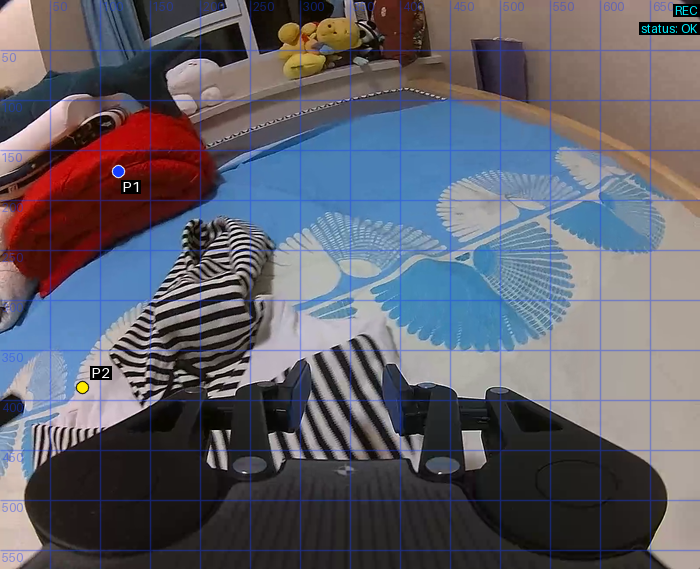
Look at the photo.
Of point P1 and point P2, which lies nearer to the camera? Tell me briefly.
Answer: It looks like point P2 is nearer.
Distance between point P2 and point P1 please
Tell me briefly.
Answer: roughly 43.7 centimeters
